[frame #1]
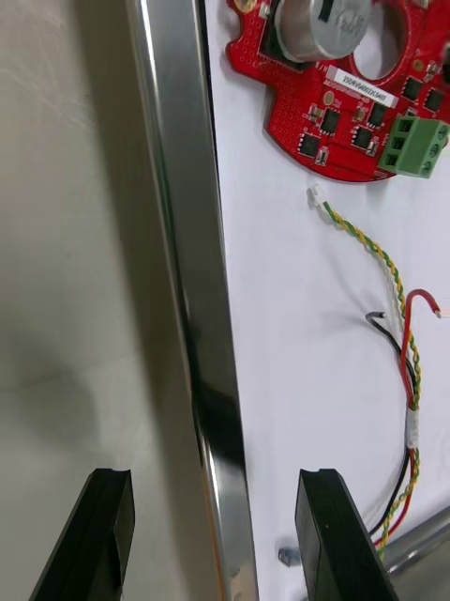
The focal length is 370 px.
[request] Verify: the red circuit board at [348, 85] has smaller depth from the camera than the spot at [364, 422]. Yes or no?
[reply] yes
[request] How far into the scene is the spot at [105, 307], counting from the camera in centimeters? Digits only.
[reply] 9.6
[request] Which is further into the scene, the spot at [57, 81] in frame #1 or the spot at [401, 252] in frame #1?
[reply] spot at [401, 252] in frame #1
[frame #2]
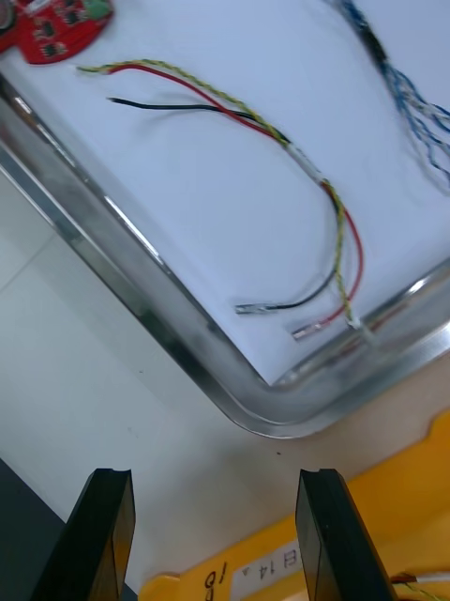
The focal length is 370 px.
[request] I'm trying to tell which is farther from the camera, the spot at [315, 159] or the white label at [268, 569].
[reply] white label at [268, 569]
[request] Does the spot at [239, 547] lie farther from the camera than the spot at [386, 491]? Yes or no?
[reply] yes
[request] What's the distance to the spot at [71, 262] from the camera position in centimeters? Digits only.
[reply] 22.2
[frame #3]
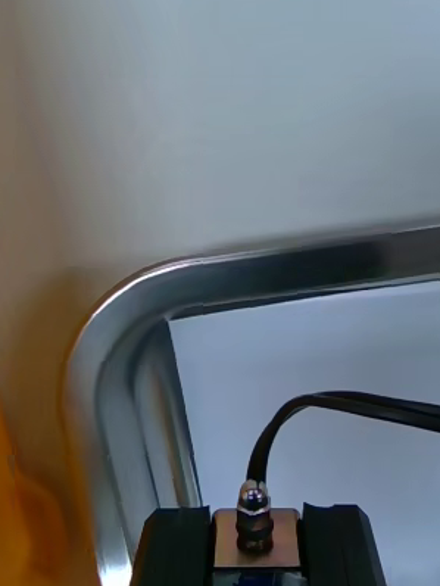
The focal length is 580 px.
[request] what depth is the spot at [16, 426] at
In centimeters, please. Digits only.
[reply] 18.3
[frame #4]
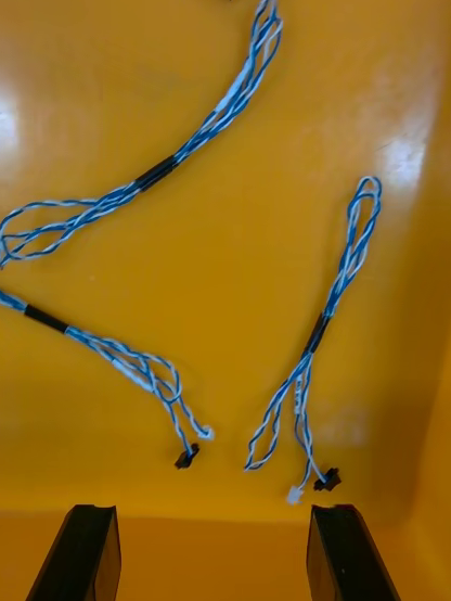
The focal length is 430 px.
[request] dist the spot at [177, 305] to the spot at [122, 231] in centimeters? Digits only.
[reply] 3.9
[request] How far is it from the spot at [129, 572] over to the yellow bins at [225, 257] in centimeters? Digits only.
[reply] 14.6
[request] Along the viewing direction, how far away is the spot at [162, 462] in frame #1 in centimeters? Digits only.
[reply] 12.0
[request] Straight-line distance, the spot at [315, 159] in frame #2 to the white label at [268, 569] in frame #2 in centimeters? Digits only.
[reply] 23.0
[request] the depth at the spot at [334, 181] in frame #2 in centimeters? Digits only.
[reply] 18.6
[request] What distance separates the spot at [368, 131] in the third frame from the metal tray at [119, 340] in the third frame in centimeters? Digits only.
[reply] 8.6
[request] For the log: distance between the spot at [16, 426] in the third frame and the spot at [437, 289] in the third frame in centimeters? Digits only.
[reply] 13.2
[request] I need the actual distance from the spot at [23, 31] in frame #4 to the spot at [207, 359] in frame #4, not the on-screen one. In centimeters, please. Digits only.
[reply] 15.1
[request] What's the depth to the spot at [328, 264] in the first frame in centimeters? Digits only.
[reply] 12.8
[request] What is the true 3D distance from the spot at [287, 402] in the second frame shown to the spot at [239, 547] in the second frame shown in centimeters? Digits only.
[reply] 12.7
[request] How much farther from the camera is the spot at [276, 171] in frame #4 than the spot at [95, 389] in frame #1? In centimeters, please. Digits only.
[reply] 7.7
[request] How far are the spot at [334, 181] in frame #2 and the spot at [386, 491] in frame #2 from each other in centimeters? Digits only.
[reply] 16.9
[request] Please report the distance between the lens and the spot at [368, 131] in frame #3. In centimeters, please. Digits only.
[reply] 15.4
